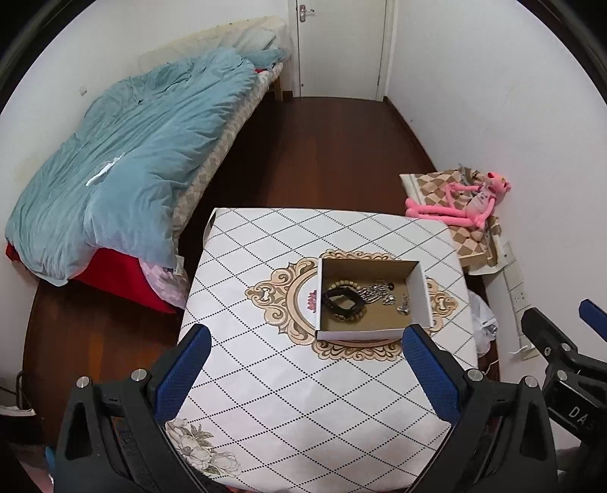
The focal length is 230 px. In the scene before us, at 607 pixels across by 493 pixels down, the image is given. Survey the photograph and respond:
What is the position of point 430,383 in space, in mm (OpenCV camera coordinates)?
(53, 53, 77)

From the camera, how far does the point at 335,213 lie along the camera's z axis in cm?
51.5

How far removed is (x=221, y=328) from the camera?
0.381m

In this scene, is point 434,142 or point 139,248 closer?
point 139,248

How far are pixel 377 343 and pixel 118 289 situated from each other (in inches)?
31.53

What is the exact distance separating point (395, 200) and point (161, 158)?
110.1cm

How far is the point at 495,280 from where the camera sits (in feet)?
2.319

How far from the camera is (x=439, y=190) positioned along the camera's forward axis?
85.4 cm

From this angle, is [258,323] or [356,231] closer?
[258,323]

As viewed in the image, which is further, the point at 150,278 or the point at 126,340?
the point at 126,340

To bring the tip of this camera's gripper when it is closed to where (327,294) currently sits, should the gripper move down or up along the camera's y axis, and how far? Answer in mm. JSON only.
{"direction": "down", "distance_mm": 24}

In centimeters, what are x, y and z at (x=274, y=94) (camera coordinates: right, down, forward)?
(-31.7, -165.8, 194.0)

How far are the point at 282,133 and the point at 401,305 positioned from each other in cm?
156.2

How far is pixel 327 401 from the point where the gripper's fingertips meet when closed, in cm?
26.9

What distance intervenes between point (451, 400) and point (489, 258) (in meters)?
0.921

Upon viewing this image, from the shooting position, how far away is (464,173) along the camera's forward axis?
2.717 ft

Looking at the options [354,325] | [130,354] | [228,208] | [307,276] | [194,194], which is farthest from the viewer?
[130,354]

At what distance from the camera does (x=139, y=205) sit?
1.296 feet

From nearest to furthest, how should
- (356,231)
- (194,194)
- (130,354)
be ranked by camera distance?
(356,231)
(194,194)
(130,354)

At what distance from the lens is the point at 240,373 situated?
34.0cm

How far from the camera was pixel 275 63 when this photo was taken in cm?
133.2

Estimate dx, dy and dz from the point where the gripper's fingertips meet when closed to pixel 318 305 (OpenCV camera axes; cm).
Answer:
(1.9, 3.4, 20.0)

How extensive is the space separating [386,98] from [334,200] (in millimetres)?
1670

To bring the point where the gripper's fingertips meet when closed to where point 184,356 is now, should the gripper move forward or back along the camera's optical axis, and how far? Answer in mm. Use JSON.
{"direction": "back", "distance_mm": 49}

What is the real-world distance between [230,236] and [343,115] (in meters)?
1.781

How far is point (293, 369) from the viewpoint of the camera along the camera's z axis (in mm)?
345

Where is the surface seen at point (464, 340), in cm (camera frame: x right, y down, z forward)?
(30.5, 16.0, 35.0)
